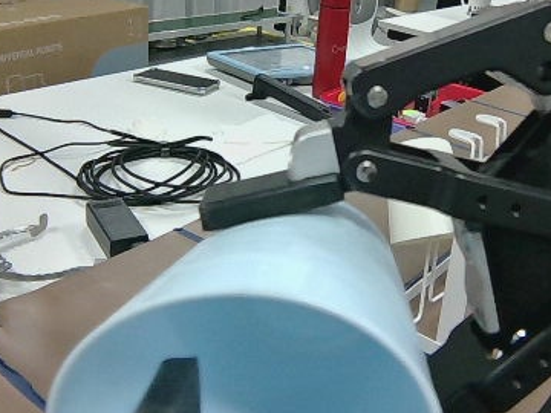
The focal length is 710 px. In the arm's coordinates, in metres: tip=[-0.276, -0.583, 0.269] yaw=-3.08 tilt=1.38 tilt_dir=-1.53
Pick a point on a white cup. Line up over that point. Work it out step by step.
White cup: at (299, 288)
Spot straight below the gripper: (403, 376)
Error right in the image ≈ -0.024 m
Error up in the image ≈ -0.022 m (measured in the arm's xy plane; from this camera angle, the point appears above the landing spot)
Image right, in the arm's axes = (cos(yaw), sin(yaw)) = (cos(-3.08), sin(-3.08)) = (-0.998, -0.062)
Image up, in the arm's axes = (-sin(yaw), cos(yaw)) = (0.062, -0.998)
Move = error right · image right + error up · image up = -0.024 · (-0.998, -0.062) + (-0.022) · (0.062, -0.998) = (0.023, 0.023) m
New position = tip + move = (-0.276, -0.583) + (0.023, 0.023) = (-0.253, -0.560) m
Distance to move = √(0.023² + 0.023²) = 0.033 m
Lined up to begin with (within 0.02 m)? 0.033 ≥ 0.02, so no
